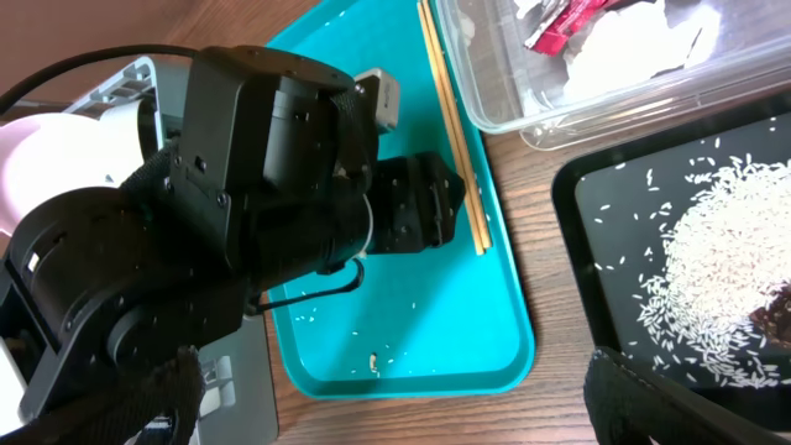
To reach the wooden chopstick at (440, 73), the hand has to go right.
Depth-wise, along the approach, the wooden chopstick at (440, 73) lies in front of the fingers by 0.315 m.
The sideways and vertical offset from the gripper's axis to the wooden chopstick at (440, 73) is 0.042 m to the right and 0.042 m up.
